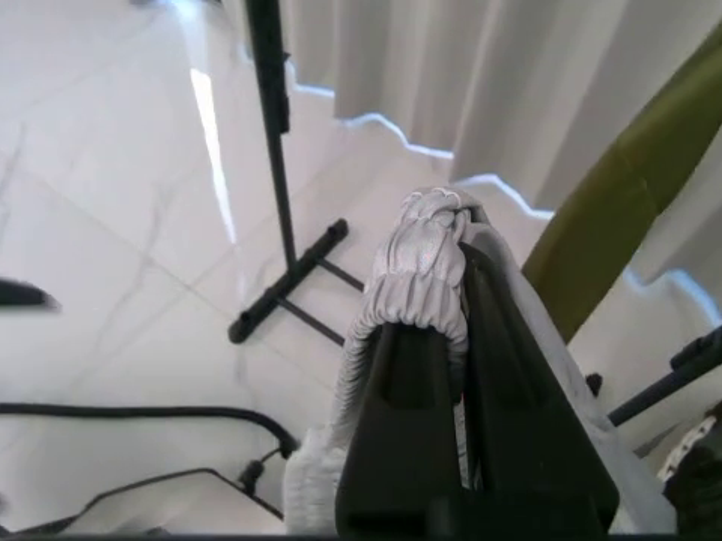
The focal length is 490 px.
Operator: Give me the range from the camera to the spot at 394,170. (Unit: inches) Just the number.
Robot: 55.2
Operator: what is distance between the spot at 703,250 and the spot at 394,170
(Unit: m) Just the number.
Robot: 0.823
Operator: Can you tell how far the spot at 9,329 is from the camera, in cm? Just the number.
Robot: 108.7
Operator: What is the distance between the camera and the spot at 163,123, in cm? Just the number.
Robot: 145.1
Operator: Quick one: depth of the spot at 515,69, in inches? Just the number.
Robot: 43.7
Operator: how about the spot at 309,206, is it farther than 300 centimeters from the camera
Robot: No.
